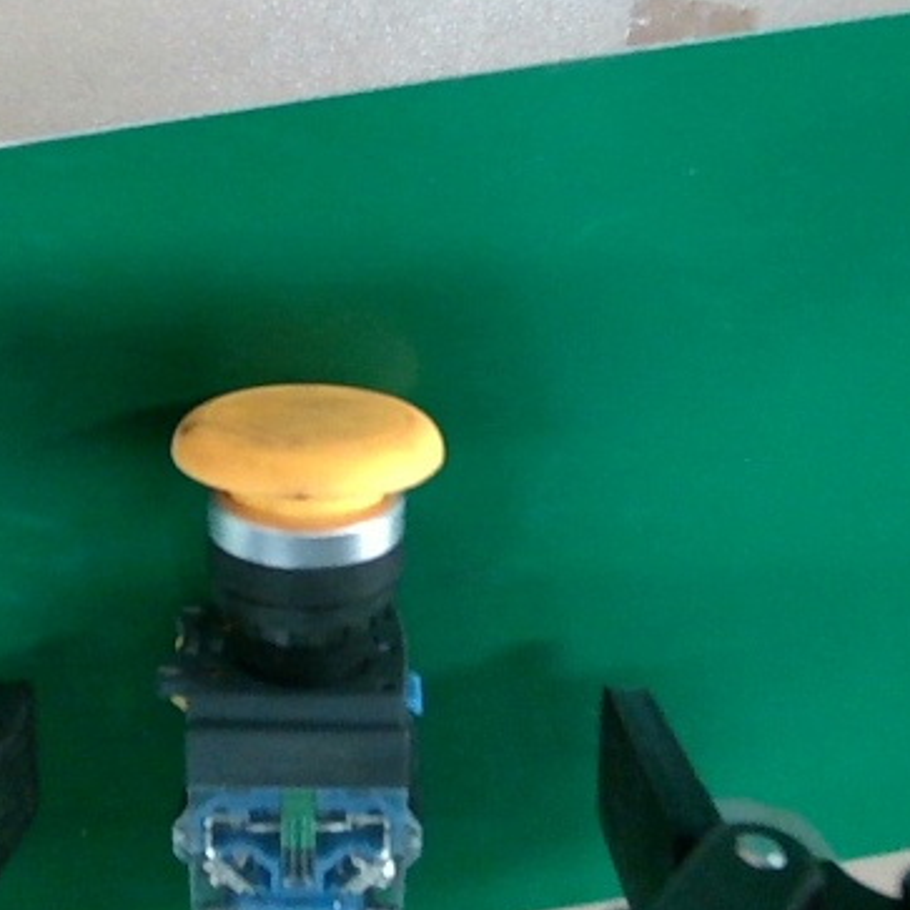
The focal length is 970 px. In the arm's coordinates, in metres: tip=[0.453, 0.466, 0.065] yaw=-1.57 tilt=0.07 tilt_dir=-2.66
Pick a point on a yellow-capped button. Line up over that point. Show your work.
Yellow-capped button: pixel (302, 620)
Spot straight below the gripper: (326, 713)
Gap right in the image ≈ -0.002 m
Gap up in the image ≈ 0.029 m
Image right, in the arm's axes = (cos(yaw), sin(yaw)) = (cos(-1.57), sin(-1.57)) = (0.001, -1.000)
Image up, in the arm's axes = (-sin(yaw), cos(yaw)) = (1.000, 0.001)
Move = gap right × image right + gap up × image up = -0.002 × (0.001, -1.000) + 0.029 × (1.000, 0.001) = (0.029, 0.002) m
Target = tip + move = (0.453, 0.466) + (0.029, 0.002) = (0.482, 0.468) m
Distance to move = √(0.029² + 0.002²) = 0.029 m
Lined up already (within 0.02 m)? 0.029 ≥ 0.02, so no
